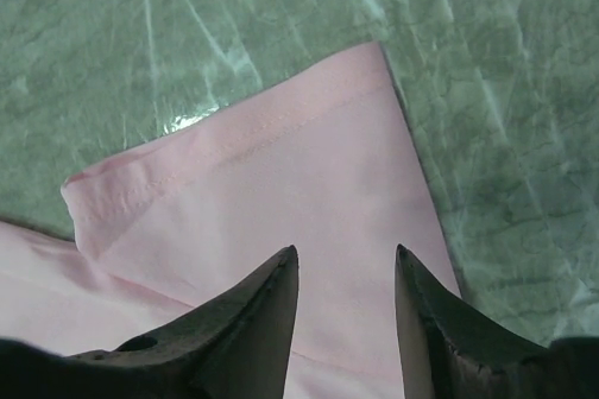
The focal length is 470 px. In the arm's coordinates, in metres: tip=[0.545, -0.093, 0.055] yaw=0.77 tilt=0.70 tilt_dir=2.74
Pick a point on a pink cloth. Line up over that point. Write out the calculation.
Pink cloth: pixel (308, 166)
Where the gripper would land: (377, 226)
Offset right in the picture ≈ -0.029 m
Offset up in the picture ≈ 0.022 m
Picture right, in the arm's axes = (cos(yaw), sin(yaw)) = (cos(0.77), sin(0.77)) = (0.718, 0.696)
Picture up, in the arm's axes = (-sin(yaw), cos(yaw)) = (-0.696, 0.718)
Move = offset right * picture right + offset up * picture up = -0.029 * (0.718, 0.696) + 0.022 * (-0.696, 0.718) = (-0.036, -0.004) m
Goal = tip + move = (0.545, -0.093) + (-0.036, -0.004) = (0.509, -0.097) m
Distance to move = sqrt((-0.036)^2 + (-0.004)^2) = 0.036 m
Lined up before the move (within 0.02 m)? 0.036 >= 0.02, so no
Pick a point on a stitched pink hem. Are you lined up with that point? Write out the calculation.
Stitched pink hem: pixel (144, 172)
Where the gripper would land: (377, 226)
Offset right in the picture ≈ -0.110 m
Offset up in the picture ≈ 0.016 m
Picture right, in the arm's axes = (cos(yaw), sin(yaw)) = (cos(0.77), sin(0.77)) = (0.718, 0.696)
Picture up, in the arm's axes = (-sin(yaw), cos(yaw)) = (-0.696, 0.718)
Move = offset right * picture right + offset up * picture up = -0.110 * (0.718, 0.696) + 0.016 * (-0.696, 0.718) = (-0.090, -0.065) m
Goal = tip + move = (0.545, -0.093) + (-0.090, -0.065) = (0.455, -0.158) m
Distance to move = sqrt((-0.090)^2 + (-0.065)^2) = 0.111 m
Lined up (within 0.02 m)? 0.111 >= 0.02, so no
